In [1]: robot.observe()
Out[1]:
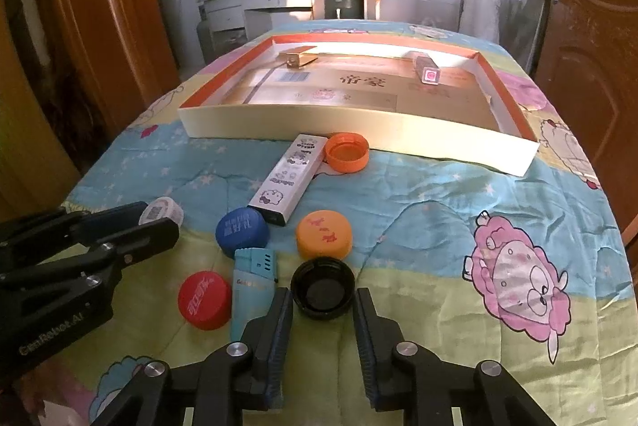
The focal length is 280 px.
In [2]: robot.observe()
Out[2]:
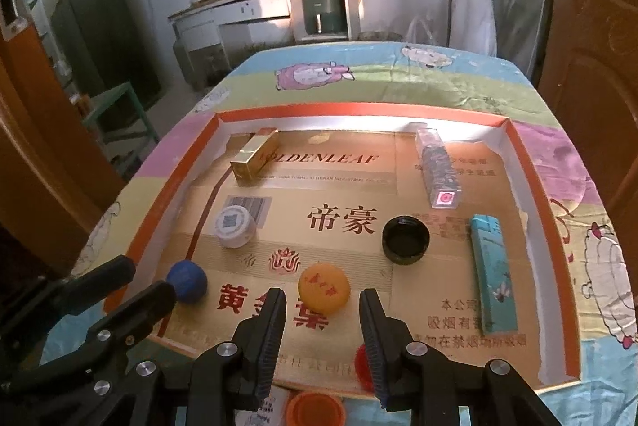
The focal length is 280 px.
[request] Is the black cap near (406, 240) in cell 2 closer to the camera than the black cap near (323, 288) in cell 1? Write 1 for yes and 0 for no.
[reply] 0
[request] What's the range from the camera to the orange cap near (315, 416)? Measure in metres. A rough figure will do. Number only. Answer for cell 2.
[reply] 0.12
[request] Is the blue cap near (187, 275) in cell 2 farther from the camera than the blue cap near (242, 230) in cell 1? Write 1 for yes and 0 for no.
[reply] 1
